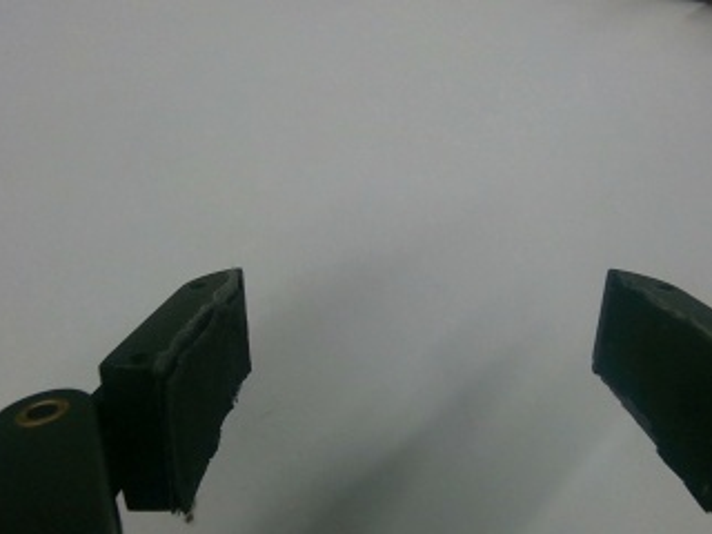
Prompt: Is the spot at pixel (x=90, y=419) nearer than 3 cm to the camera or not?
Response: no

Prompt: If I drew a straight line from the spot at pixel (x=392, y=288) to the spot at pixel (x=392, y=199), how long would it be?
Response: 4.3 cm

Prompt: i need the depth for the spot at pixel (x=581, y=290)
Response: 18.0 cm

Prompt: distance from the spot at pixel (x=581, y=290) to the spot at pixel (x=103, y=350)?
Response: 17.2 cm

Prompt: Is the spot at pixel (x=392, y=199) farther from the camera than the spot at pixel (x=103, y=350), or is it the other way around?
Response: the spot at pixel (x=392, y=199)

Prompt: Depth of the spot at pixel (x=392, y=288) from the viewer?
Response: 17.9 cm

Prompt: Looking at this photo, what's the depth of the spot at pixel (x=285, y=248)?
Response: 18.8 cm

